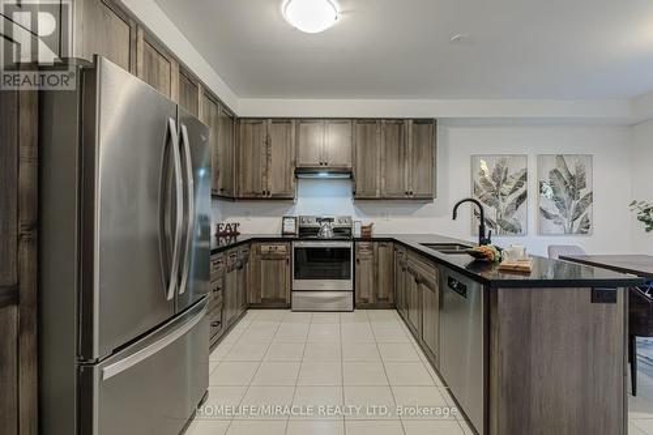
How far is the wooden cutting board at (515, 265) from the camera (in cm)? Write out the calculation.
Endpoints: (498, 265), (531, 265)
Real span ≈ 17.9 cm
Apparent span = 531 − 498 = 33 px
Focal length ≈ 360 px
Distance from the camera = focal length × real span / apparent span = 360 × 17.9 / 33 = 195.3 cm
